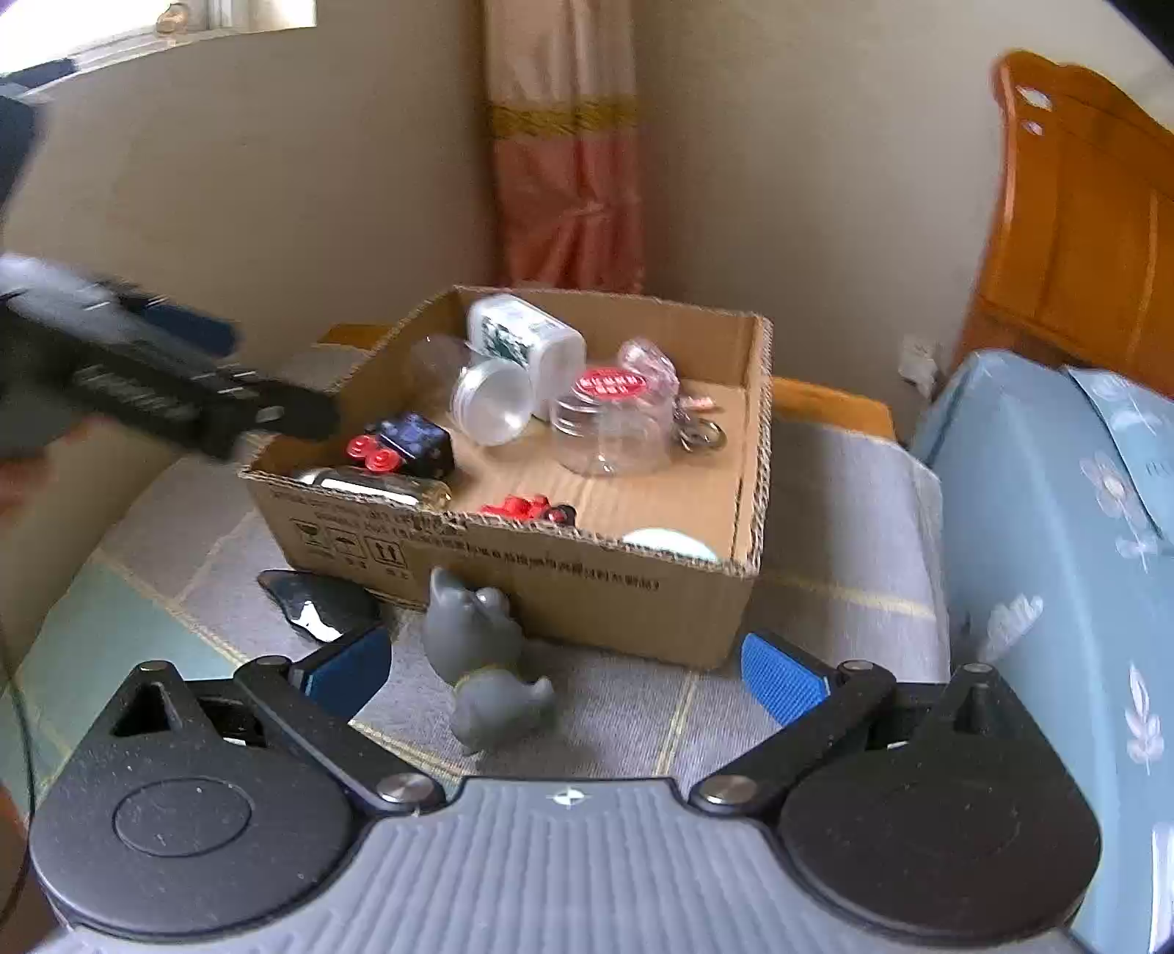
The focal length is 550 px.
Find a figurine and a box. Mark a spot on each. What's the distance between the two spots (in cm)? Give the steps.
Figurine: at (475, 643), depth ≈ 21.6 cm
Box: at (585, 588), depth ≈ 22.5 cm
Gap across the image ≈ 5.0 cm
Depth gap = 22.5 - 21.6 = 0.9 cm
Total distance = √(gap across the image² + depth gap²) = √(5.0² + 0.9²) = 5.1 cm
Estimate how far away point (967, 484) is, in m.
0.72
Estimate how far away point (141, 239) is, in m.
0.32
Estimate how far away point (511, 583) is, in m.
0.24
